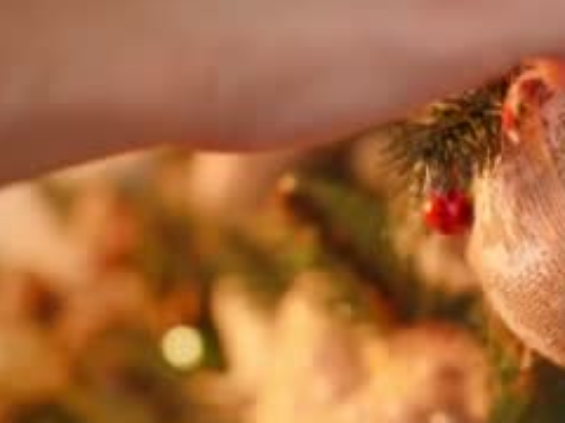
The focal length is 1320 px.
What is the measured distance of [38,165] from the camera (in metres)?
0.30

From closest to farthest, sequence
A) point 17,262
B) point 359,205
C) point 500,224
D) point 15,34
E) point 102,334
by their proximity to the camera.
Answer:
point 15,34
point 500,224
point 359,205
point 102,334
point 17,262

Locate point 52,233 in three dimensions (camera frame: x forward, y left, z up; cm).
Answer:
(112, 19, -2)

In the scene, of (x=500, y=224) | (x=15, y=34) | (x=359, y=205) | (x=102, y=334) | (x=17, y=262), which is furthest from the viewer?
(x=17, y=262)

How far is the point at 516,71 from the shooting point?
0.39 meters

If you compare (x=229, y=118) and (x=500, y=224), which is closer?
(x=229, y=118)

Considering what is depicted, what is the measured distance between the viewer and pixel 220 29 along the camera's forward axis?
0.30 m

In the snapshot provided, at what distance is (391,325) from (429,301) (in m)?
0.02

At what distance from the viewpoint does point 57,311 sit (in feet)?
3.19

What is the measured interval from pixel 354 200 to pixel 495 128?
0.19 m

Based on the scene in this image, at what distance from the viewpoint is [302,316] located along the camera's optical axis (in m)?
0.62

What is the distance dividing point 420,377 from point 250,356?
0.17 metres

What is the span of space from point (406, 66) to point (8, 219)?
2.78 ft

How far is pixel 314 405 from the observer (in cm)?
60

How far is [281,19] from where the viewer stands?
1.01 ft

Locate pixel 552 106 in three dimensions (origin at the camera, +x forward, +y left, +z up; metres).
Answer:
(0.38, -0.08, 0.03)

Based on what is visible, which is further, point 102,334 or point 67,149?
point 102,334

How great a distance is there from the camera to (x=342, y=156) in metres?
0.69

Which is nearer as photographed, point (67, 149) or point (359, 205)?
point (67, 149)

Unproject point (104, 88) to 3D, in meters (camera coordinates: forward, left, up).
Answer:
(0.29, 0.04, 0.03)

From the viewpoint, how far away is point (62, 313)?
3.16 feet

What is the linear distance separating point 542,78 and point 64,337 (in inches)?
24.0

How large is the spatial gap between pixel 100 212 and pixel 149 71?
64cm
